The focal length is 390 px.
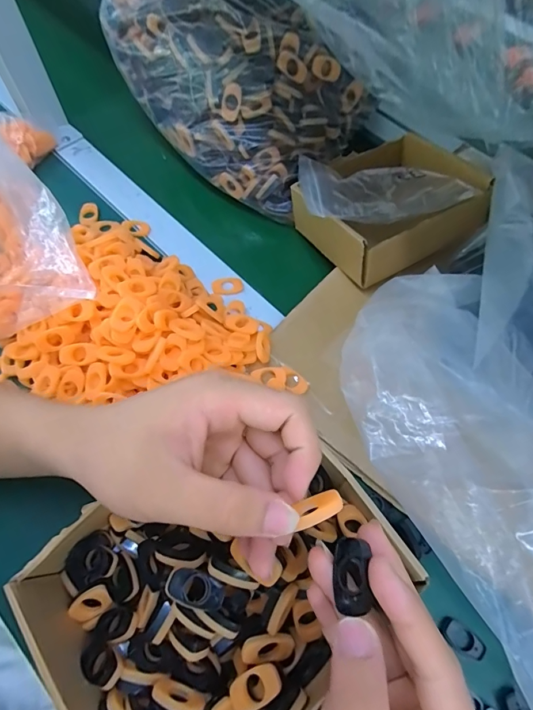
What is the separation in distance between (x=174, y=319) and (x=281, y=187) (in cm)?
21.8

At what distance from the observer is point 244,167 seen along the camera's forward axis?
0.448 meters

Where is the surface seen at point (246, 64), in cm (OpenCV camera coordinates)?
(-1.8, -28.5, 40.4)

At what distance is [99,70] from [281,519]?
64.2cm

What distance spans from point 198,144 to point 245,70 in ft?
0.285

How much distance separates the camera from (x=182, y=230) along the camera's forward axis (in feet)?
1.505

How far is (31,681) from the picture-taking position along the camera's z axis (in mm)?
343

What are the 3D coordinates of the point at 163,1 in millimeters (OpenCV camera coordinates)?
(-99, -343, 406)

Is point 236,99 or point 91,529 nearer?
point 91,529

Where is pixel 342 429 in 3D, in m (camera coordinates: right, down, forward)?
(0.067, 0.066, 0.335)

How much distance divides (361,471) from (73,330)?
28.1cm

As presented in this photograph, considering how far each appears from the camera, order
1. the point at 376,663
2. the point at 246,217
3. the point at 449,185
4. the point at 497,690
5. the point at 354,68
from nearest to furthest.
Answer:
1. the point at 376,663
2. the point at 497,690
3. the point at 449,185
4. the point at 354,68
5. the point at 246,217

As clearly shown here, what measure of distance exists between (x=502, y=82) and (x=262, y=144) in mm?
240

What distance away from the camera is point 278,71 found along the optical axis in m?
0.408

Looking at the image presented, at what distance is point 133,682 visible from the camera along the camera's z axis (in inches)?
8.96

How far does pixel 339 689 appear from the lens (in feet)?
0.481

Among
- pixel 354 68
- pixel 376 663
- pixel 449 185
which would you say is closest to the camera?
pixel 376 663

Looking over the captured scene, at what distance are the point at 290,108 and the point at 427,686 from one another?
48.6cm

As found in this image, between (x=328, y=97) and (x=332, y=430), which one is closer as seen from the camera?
(x=332, y=430)

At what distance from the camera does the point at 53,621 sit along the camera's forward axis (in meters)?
0.249

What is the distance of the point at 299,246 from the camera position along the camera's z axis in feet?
1.629

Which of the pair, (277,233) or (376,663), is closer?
(376,663)

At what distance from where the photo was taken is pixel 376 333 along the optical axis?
1.029ft
